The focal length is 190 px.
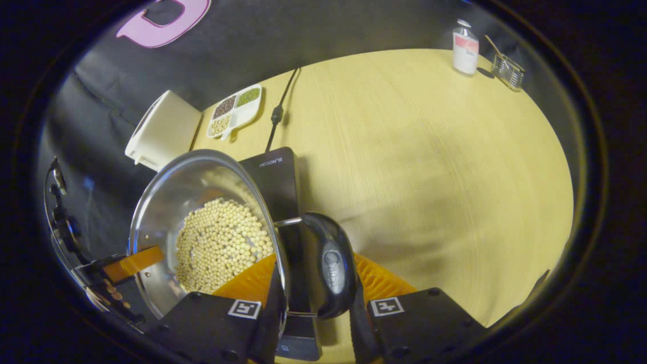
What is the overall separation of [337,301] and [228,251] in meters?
0.159

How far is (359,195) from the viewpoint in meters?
0.234

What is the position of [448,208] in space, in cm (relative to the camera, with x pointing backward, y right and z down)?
(-19.2, 16.2, 3.8)

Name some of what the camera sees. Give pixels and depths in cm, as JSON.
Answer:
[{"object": "cooktop", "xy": [280, 180], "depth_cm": 20.8}]

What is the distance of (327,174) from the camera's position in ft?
0.841

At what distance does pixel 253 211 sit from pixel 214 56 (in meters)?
0.438

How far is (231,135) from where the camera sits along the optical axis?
1.134 ft

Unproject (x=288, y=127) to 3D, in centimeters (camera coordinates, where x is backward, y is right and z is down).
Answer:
(-31.1, -6.2, -11.2)

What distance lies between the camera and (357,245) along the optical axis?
0.687 ft

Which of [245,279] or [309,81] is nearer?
[245,279]

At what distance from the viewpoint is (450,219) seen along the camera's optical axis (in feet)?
0.611

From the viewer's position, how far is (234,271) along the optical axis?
0.566 ft

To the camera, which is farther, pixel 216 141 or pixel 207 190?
pixel 216 141

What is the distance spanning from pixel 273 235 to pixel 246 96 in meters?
0.396

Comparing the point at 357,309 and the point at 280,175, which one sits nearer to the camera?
the point at 357,309

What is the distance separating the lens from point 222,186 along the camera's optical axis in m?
0.202

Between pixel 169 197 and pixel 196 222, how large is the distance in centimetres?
6.2

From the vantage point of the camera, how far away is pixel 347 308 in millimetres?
85
